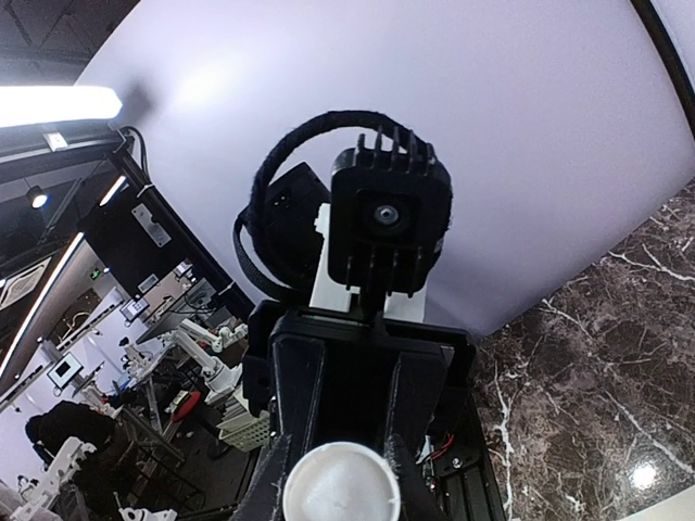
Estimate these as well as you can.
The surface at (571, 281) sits 592 mm from the camera.
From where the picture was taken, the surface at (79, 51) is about 2247 mm away.
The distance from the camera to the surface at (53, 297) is 3631 mm.
